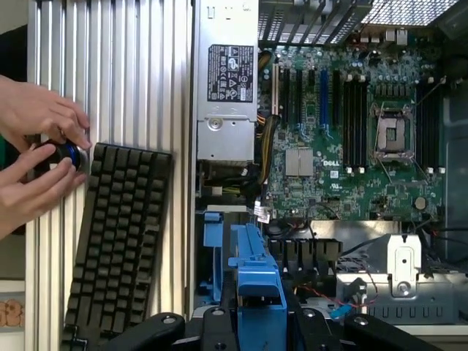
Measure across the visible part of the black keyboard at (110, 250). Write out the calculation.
True size ≈ 12.1 cm
Opposite edges: (78, 245), (154, 258)
Size in pixels = sqrt((154 - 78)^2 + (258 - 245)^2) = 77 px
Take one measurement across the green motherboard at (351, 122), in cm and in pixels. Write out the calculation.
True size ≈ 28.6 cm
Opposite edges: (351, 47), (351, 219)
Size in pixels = 219 - 47 = 172 px
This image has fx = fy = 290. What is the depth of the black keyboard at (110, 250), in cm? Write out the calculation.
Depth = focal length * true size / size in pixels = 290 * 12.1 / 77 = 45.6 cm
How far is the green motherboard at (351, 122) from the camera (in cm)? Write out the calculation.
Depth = focal length * true size / size in pixels = 290 * 28.6 / 172 = 48.2 cm
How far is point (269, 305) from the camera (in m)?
0.106
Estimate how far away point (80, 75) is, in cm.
48.1
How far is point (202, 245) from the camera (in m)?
0.363
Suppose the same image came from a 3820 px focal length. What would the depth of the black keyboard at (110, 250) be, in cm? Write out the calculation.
Depth = focal length * true size / size in pixels = 3820 * 12.1 / 77 = 600.3 cm
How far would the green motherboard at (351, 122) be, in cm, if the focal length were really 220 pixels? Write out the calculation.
Depth = focal length * true size / size in pixels = 220 * 28.6 / 172 = 36.6 cm
